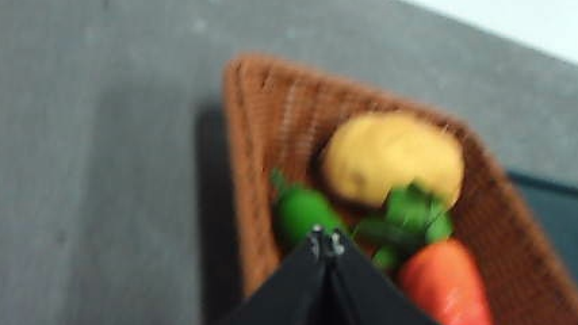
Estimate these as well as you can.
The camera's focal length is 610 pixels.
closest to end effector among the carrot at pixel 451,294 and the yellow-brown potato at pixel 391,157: The carrot.
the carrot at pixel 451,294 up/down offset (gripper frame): Down: 4.7 inches.
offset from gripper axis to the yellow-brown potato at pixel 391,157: Right: 1.5 inches / down: 2.9 inches.
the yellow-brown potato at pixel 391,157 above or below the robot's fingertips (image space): Above.
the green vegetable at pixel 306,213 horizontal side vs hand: Left.
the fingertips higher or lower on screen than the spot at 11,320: Higher.
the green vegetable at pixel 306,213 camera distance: 12.7 inches.
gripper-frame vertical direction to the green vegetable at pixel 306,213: Down.
